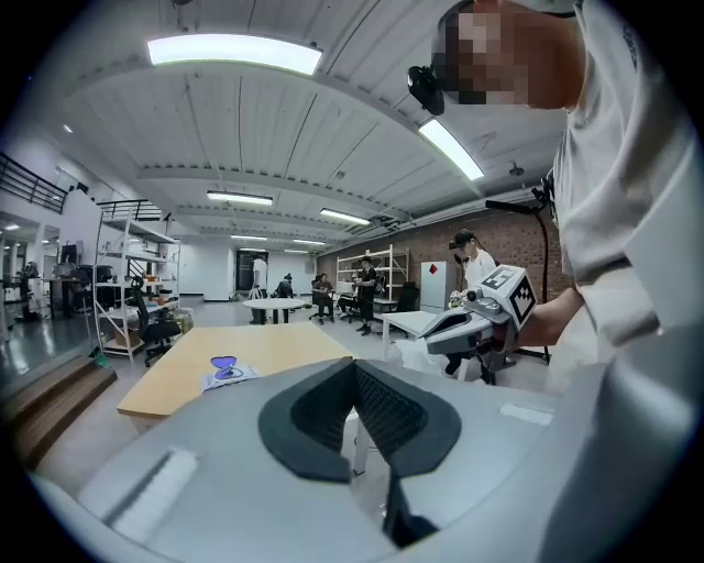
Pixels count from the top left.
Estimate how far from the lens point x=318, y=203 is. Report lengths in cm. 387.8
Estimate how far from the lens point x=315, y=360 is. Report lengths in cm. 81.2
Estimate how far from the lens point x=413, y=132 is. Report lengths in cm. 138.2
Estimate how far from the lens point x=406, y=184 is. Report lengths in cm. 280.2
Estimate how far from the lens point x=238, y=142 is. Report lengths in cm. 159.5
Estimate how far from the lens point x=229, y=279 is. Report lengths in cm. 615.7
